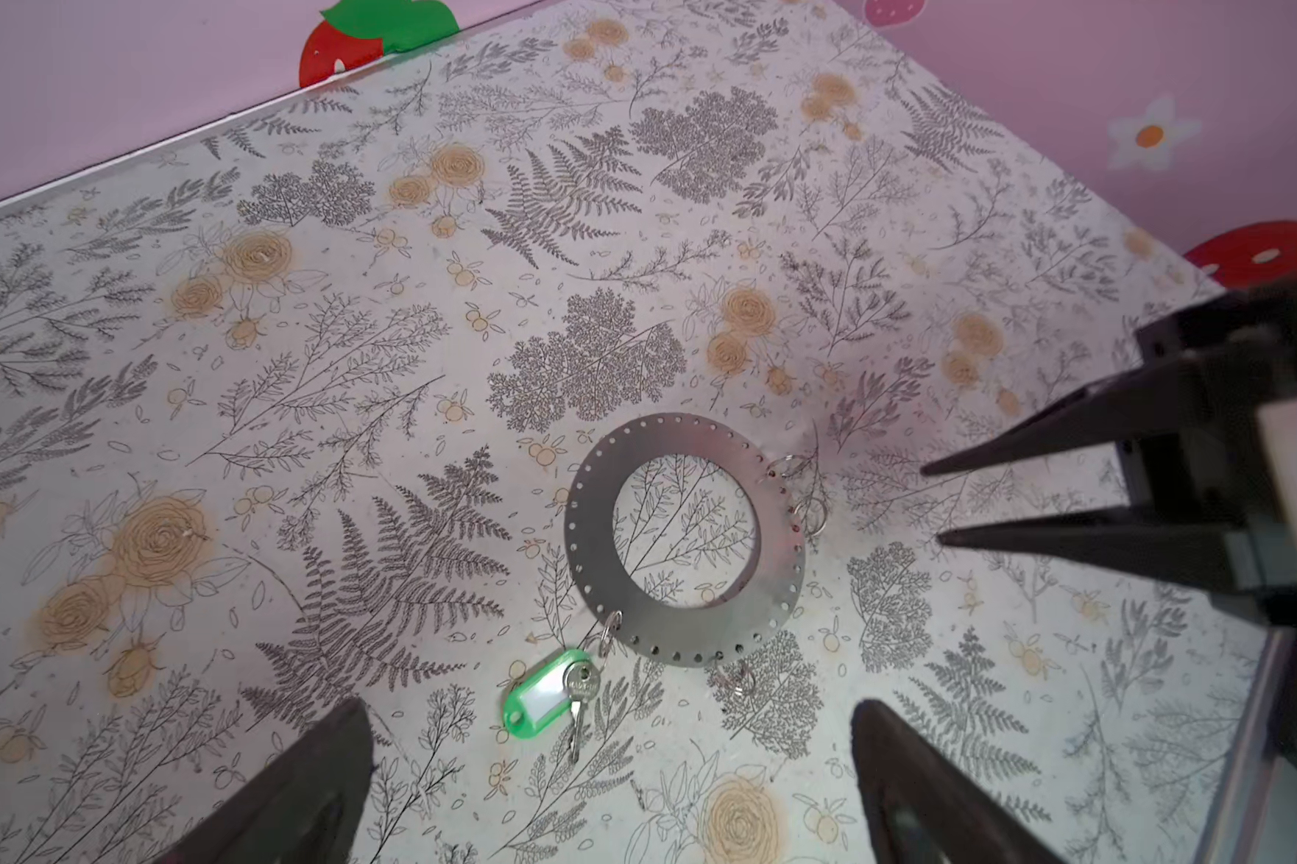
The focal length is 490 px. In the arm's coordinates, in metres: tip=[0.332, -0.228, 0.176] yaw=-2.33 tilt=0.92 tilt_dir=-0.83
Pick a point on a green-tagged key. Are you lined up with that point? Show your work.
Green-tagged key: pixel (535, 703)
Going straight down, the gripper lands at: (575, 713)
Error right in the picture ≈ -0.020 m
Error up in the picture ≈ 0.004 m
Picture right, in the arm's axes = (cos(yaw), sin(yaw)) = (cos(-2.33), sin(-2.33)) = (-0.688, -0.725)
Picture up, in the arm's axes = (-sin(yaw), cos(yaw)) = (0.725, -0.688)
Move = error right · picture right + error up · picture up = -0.020 · (-0.688, -0.725) + 0.004 · (0.725, -0.688) = (0.017, 0.012) m
New position = tip + move = (0.332, -0.228) + (0.017, 0.012) = (0.349, -0.216) m
Length of the move = √(0.017² + 0.012²) = 0.021 m
Lined up (within 0.02 m)? 0.021 ≥ 0.02, so no
